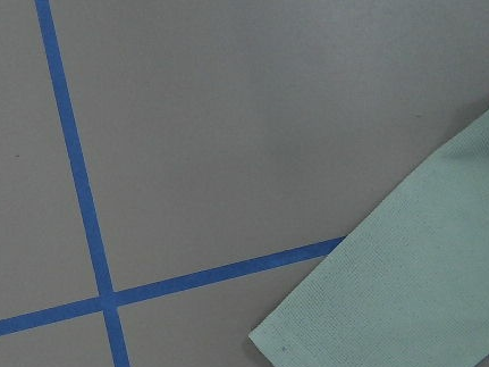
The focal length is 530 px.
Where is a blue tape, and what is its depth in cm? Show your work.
Location: (135, 294)
Edge pixels: (115, 299), (337, 245)
Size in the image = sqrt((337 - 115)**2 + (299 - 245)**2) = 228 px
Physical size ~ 16.2 cm
Distance from the camera = focal length * physical size / size in the image = 530 * 16.2 / 228 = 37.7 cm
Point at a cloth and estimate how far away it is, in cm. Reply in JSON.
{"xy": [445, 272], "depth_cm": 38.2}
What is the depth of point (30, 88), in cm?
37.9
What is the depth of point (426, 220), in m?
0.388
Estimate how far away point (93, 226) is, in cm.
36.7
